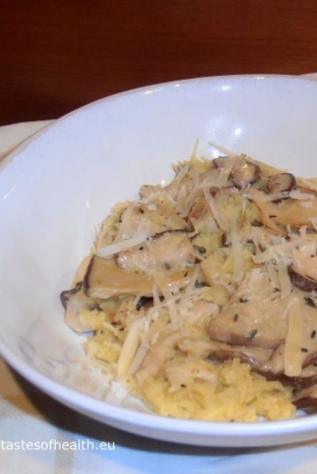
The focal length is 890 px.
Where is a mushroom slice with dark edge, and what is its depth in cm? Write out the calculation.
Location: (125, 280)
Edge pixels: (84, 278), (188, 280)
Apparent size = sqrt((188 - 84)^2 + (280 - 278)^2) = 104 px
Real size ≈ 4.8 cm
Distance from the camera = focal length * real size / apparent size = 890 * 4.8 / 104 = 41.1 cm
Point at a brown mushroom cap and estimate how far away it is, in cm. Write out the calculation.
Location: (281, 183)
Edge pixels: (267, 186), (295, 179)
Apparent size = sqrt((295 - 267)^2 + (186 - 179)^2) = 29 px
Real size ≈ 1.5 cm
Distance from the camera = focal length * real size / apparent size = 890 * 1.5 / 29 = 46.0 cm
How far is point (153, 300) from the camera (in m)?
0.404
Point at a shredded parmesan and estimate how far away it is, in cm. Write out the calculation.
Location: (294, 340)
Edge pixels: (293, 376), (295, 298)
Apparent size = sqrt((295 - 293)^2 + (376 - 298)^2) = 78 px
Real size ≈ 3.2 cm
Distance from the camera = focal length * real size / apparent size = 890 * 3.2 / 78 = 36.5 cm
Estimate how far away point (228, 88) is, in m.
0.495
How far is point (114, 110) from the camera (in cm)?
47.8
